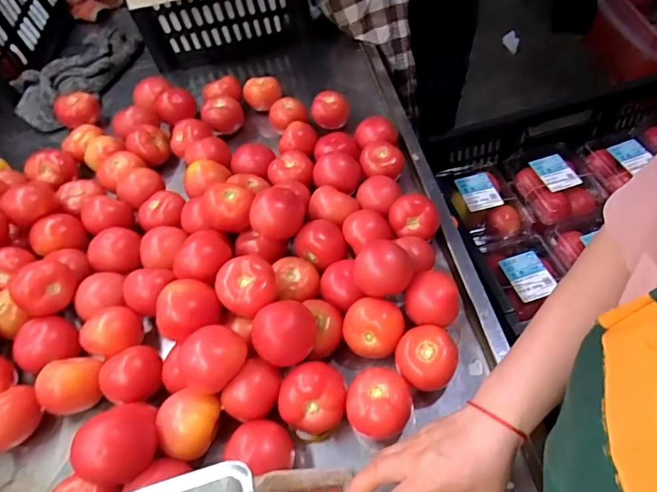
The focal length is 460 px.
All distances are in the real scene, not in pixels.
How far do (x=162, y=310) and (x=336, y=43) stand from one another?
72.6cm

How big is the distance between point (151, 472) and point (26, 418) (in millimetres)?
183

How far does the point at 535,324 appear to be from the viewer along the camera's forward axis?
0.376 meters

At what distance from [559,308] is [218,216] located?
16.65 inches

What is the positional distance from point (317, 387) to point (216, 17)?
775 millimetres

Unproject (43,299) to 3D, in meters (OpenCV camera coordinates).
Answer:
(-0.326, 0.062, 0.575)

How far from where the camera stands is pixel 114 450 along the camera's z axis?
419mm

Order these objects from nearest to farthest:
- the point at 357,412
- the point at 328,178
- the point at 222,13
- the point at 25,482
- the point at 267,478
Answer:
the point at 267,478 → the point at 357,412 → the point at 25,482 → the point at 328,178 → the point at 222,13

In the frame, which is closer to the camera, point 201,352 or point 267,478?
point 267,478

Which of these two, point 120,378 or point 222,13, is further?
point 222,13

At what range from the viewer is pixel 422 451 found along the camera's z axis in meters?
0.368

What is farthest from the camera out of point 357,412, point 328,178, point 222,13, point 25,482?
point 222,13

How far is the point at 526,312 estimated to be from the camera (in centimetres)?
61.4

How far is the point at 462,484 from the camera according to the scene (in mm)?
346

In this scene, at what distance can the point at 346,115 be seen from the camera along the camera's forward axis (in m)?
0.795

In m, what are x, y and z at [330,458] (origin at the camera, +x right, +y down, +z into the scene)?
(0.004, 0.224, 0.482)

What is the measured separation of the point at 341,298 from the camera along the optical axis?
0.542 metres

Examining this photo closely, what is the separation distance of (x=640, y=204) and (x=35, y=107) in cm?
97.4

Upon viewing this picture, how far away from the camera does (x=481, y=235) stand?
2.401ft

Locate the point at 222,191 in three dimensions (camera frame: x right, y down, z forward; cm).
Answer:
(-13.2, -7.0, 60.2)

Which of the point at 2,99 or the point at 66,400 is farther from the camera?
the point at 2,99

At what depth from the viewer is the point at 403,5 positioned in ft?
2.832

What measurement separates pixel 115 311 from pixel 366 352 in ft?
0.978
